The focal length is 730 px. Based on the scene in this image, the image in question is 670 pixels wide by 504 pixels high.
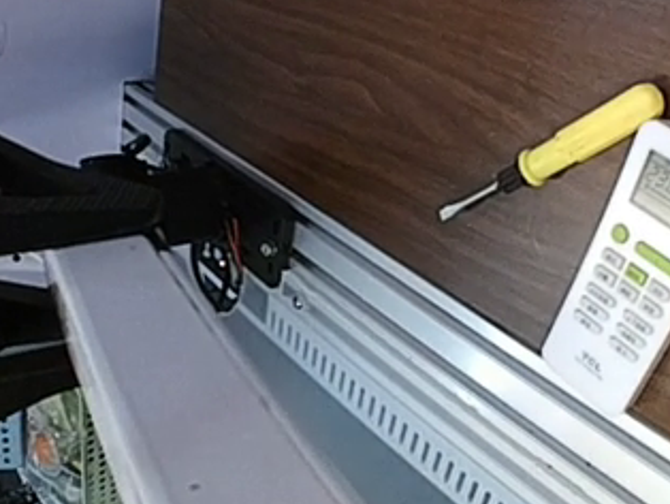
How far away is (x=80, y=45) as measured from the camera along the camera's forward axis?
65.6 centimetres

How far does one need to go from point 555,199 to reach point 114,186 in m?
0.255

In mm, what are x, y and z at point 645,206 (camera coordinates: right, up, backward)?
(138, 18, -302)

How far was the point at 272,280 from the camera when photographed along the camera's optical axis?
0.560m

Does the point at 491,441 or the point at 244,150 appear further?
the point at 244,150

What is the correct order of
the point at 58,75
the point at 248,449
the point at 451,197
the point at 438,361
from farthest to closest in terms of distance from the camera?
the point at 58,75
the point at 438,361
the point at 451,197
the point at 248,449

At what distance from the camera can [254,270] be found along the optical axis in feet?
1.877

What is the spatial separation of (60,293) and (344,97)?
0.348 metres

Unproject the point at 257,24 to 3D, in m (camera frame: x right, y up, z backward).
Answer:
(-0.059, 0.173, -0.533)

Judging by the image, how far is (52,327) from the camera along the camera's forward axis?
0.172m

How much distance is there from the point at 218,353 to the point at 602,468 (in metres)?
0.309

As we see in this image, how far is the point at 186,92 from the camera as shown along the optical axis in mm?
633

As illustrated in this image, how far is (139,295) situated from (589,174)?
10.49 inches

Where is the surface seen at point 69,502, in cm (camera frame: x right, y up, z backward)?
(-34.2, -33.8, -87.8)

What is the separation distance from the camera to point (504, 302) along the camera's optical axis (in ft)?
1.300

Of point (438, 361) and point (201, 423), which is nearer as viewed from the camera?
point (201, 423)

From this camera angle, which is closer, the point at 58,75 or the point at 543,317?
the point at 543,317

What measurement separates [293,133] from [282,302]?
13.2 cm

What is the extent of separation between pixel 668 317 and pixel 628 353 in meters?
0.029

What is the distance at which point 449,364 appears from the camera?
1.460 ft

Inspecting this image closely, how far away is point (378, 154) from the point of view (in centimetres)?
45.4

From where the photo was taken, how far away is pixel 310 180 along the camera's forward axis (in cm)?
51.4

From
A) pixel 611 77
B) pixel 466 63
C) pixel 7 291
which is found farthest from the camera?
pixel 466 63
